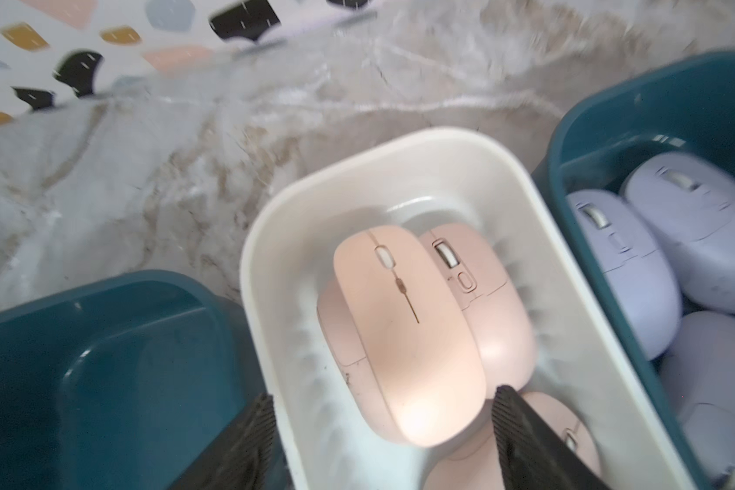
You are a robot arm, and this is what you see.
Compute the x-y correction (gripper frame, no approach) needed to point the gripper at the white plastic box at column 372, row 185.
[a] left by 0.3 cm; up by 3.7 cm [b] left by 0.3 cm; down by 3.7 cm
a
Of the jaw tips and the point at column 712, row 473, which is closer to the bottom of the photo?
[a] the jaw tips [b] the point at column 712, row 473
b
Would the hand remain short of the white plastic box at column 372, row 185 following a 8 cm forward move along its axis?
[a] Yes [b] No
a
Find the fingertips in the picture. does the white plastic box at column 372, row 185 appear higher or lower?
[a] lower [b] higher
b
